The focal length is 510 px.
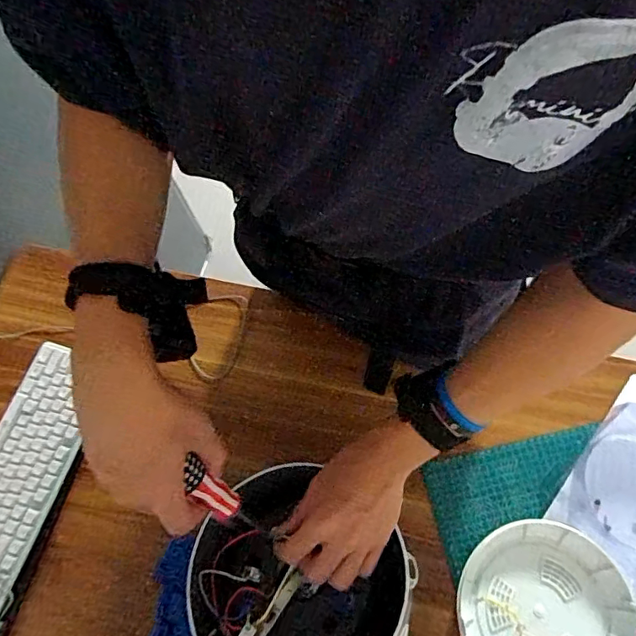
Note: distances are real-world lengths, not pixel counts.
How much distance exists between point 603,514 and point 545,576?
0.115 meters

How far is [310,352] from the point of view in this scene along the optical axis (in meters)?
0.777

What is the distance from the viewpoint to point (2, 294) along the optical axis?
0.878m

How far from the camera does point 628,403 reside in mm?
682

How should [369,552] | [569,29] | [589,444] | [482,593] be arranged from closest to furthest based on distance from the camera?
[569,29] < [369,552] < [482,593] < [589,444]

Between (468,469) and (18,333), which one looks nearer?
(468,469)

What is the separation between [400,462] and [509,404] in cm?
11.6

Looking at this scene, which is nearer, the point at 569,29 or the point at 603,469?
the point at 569,29

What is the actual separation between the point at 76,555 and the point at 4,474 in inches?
6.31

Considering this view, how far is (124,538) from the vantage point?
2.239ft

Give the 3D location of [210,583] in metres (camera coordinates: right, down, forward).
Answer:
(-0.106, 0.268, 0.512)

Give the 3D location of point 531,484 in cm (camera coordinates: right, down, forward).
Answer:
(29.2, 22.8, 67.5)

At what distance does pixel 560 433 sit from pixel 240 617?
48.7cm

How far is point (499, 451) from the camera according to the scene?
70.0 centimetres

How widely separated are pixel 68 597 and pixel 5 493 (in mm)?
170

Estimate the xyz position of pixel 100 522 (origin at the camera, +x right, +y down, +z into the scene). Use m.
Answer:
(-0.289, 0.277, 0.690)

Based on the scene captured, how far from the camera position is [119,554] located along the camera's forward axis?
677 millimetres

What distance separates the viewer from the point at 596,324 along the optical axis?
363mm

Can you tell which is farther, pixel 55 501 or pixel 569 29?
pixel 55 501

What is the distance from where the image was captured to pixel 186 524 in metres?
0.401

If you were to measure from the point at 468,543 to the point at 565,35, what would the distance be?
2.024 feet

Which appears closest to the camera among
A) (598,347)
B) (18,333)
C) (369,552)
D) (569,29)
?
(569,29)

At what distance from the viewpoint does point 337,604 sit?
0.496 meters
